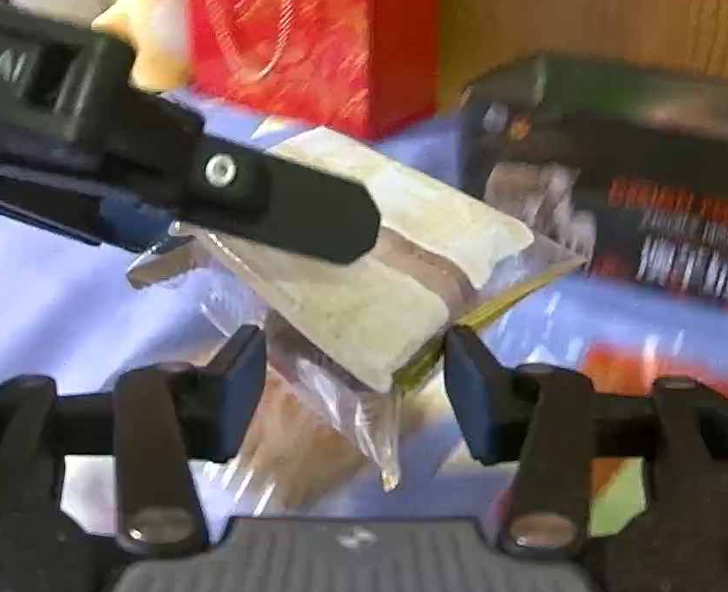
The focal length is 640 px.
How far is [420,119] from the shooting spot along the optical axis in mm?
526

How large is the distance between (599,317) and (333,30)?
0.299 meters

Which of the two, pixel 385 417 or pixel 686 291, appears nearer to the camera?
pixel 385 417

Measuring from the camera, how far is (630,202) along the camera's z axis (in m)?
0.276

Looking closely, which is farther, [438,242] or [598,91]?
[598,91]

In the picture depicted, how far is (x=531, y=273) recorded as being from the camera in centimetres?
15.3

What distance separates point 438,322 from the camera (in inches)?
5.30

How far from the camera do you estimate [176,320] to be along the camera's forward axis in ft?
0.959

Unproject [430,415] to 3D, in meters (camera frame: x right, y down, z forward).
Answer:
(0.025, 0.045, 0.238)

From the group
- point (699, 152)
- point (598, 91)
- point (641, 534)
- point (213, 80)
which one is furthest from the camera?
point (213, 80)

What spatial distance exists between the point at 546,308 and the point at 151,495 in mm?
245

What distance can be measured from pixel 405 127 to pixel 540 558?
0.479 metres

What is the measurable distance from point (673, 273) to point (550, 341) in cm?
7.3

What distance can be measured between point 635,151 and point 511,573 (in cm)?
25.1

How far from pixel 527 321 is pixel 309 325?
0.168 m

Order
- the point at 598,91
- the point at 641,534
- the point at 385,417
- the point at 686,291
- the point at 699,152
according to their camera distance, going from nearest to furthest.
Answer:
the point at 641,534, the point at 385,417, the point at 699,152, the point at 686,291, the point at 598,91

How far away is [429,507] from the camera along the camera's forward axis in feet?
0.666

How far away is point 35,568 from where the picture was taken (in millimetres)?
51

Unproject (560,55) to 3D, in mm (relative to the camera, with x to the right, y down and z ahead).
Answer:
(128, -150, 378)

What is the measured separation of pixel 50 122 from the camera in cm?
7.7

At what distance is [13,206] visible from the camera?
164 mm

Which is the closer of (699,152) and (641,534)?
(641,534)

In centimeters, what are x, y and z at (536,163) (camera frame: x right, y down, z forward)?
(8.3, -6.2, 29.5)
